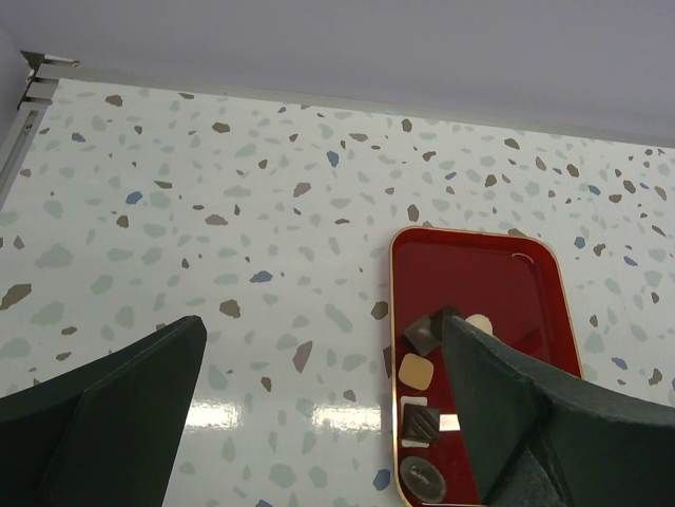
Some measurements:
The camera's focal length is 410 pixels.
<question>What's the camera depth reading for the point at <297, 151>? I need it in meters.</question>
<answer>~0.437 metres</answer>
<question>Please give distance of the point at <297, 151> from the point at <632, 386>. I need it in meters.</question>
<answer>~0.394 metres</answer>
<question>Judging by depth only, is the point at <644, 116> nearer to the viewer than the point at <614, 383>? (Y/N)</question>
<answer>N</answer>
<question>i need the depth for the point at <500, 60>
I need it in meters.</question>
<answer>~0.455 metres</answer>
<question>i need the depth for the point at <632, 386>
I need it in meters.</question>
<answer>~0.372 metres</answer>
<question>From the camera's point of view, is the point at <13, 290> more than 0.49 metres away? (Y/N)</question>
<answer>N</answer>
